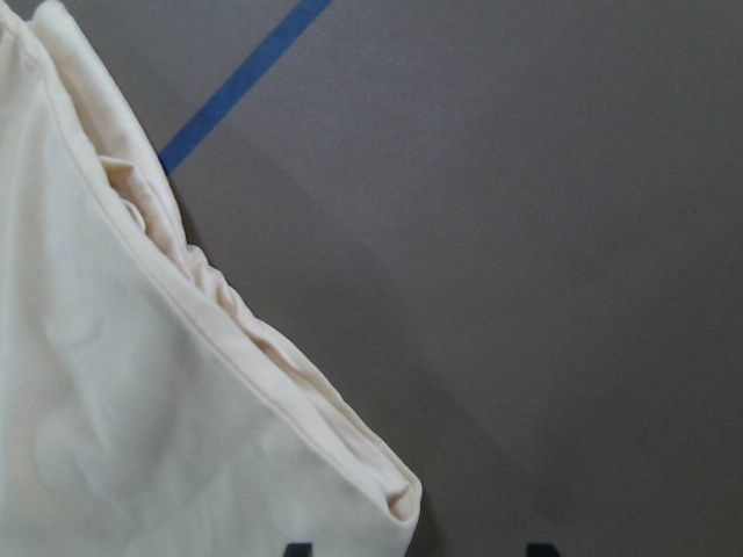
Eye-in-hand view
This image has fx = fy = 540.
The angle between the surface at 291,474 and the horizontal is 9°.
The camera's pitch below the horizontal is 75°.
